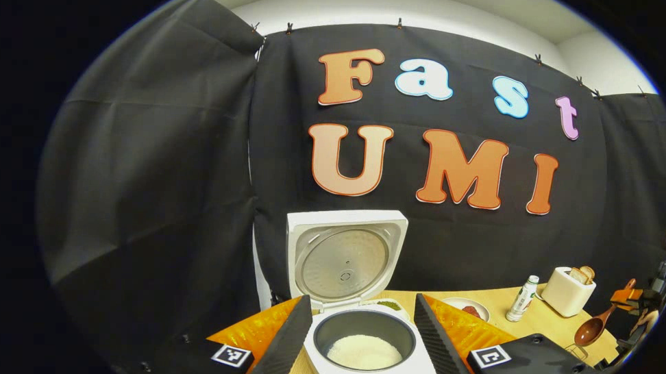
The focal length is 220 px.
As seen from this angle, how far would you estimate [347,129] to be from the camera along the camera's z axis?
79.2 cm

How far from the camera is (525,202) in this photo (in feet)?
2.094

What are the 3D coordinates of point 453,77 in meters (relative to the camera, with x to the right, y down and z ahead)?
(0.450, -0.516, 0.671)

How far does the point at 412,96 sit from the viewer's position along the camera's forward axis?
72.2 centimetres

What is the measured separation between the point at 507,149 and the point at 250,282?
128.1 centimetres

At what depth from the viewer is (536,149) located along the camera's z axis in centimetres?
60.2

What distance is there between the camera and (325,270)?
14.85 inches

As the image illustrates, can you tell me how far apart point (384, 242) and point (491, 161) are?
0.612 metres

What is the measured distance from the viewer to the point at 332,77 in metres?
0.782

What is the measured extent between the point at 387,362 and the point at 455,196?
0.667 metres

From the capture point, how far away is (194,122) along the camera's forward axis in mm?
584

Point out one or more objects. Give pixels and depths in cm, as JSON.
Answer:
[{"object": "open rice cooker", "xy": [362, 344], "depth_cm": 37.9}]

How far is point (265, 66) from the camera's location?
0.822 metres

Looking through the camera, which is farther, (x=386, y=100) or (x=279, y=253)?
(x=279, y=253)

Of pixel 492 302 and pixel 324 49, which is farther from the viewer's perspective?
pixel 324 49

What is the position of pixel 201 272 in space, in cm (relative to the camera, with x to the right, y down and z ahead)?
(-46.7, 30.9, 60.1)

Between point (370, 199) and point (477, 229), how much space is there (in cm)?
45.6
